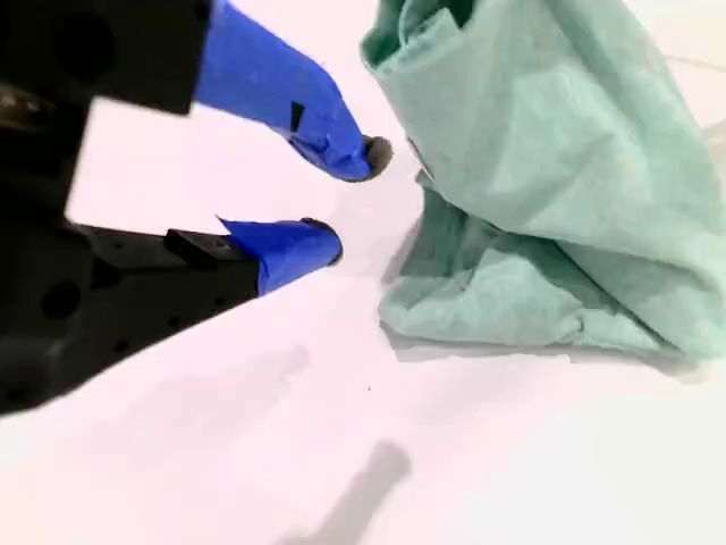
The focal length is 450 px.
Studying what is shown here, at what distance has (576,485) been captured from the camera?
11.8cm

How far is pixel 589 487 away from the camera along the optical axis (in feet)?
0.382

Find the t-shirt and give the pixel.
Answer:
(534, 147)

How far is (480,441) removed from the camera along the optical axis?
0.136 meters

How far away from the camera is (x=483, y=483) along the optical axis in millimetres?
129

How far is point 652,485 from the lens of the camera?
0.110 meters

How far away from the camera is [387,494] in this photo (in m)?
0.141

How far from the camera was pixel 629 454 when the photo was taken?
11.6cm

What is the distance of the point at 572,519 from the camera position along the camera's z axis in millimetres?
114
